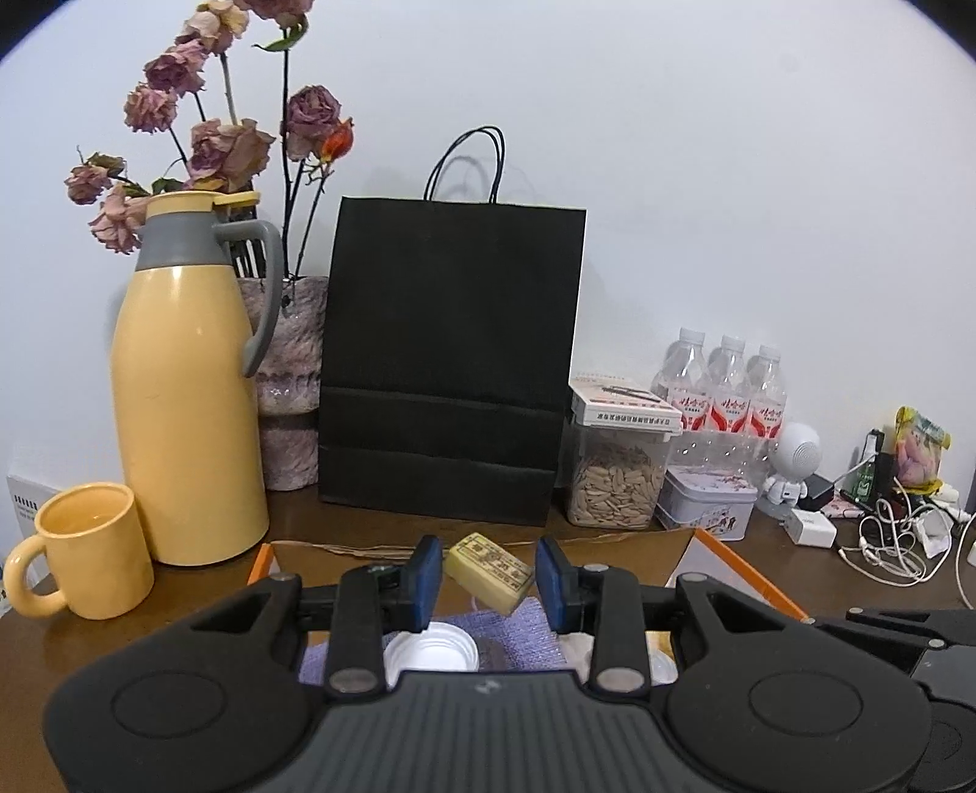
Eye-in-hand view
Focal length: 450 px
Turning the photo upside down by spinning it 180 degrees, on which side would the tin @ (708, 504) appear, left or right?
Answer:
left
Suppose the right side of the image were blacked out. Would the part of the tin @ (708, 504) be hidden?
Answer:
yes
